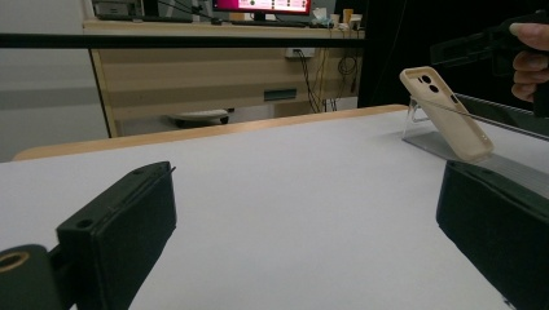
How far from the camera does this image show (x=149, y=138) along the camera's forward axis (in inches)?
18.73

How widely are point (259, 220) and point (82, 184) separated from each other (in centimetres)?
20.6

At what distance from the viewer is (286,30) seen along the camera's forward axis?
144.9 cm

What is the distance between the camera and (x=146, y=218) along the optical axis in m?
0.075

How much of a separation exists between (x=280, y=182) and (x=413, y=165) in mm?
190

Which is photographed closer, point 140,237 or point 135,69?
point 140,237

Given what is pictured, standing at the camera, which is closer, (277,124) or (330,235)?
(330,235)

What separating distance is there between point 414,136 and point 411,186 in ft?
0.500

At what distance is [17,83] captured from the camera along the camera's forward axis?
108.6cm

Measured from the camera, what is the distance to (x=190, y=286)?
0.198 m

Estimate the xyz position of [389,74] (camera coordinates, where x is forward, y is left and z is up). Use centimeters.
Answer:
(136.3, -55.6, 39.5)

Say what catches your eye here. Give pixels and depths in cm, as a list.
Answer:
- phone case (446, 115): 40.2 cm

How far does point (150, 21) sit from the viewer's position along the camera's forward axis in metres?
1.382

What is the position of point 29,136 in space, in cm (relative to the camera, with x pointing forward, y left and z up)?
(117.1, 103.3, 8.0)

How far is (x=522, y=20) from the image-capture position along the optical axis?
300 mm

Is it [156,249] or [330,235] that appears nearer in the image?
[156,249]

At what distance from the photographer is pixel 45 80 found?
1122mm

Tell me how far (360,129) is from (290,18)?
1.632 metres
